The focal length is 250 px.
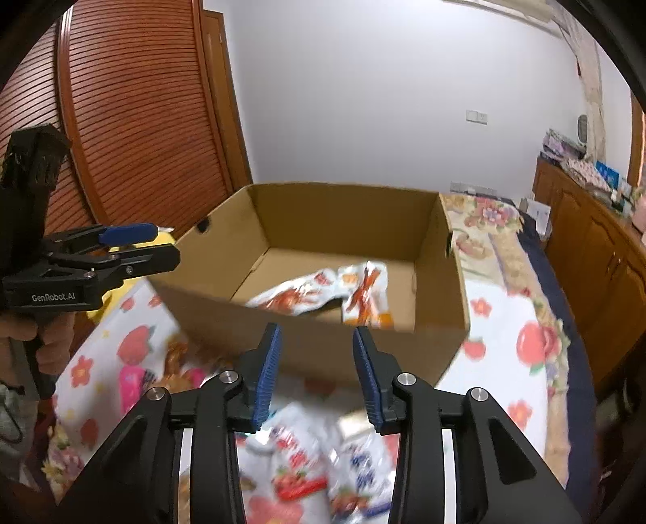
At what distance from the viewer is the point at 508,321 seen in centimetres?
25.9

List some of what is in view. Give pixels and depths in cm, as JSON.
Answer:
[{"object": "white fruit-print sheet", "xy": [505, 343], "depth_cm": 23.6}, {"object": "open cardboard box", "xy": [323, 218], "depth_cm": 38.2}, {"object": "slatted wooden wardrobe", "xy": [133, 113], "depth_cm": 57.9}]

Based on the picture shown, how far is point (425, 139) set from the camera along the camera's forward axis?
1562 millimetres

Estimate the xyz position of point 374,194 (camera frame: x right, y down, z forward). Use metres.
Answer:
(0.082, -0.102, 0.332)

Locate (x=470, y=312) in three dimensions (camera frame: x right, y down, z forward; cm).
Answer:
(20.8, 6.1, 28.6)

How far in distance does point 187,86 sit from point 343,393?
48.19 inches

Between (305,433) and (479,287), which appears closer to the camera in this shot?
(305,433)

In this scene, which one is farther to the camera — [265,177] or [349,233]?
[265,177]

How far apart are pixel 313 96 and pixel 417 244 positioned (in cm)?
181.3

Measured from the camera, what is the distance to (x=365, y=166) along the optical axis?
1.88 m

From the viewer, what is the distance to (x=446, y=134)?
1.48 m

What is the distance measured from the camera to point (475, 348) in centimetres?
24.3

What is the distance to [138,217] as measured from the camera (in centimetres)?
72.2

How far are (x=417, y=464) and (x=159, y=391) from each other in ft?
0.26

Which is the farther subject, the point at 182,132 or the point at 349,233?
the point at 182,132

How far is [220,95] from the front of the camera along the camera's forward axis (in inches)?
61.18

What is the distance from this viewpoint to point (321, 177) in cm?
207.0

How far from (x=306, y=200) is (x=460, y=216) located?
0.91 m
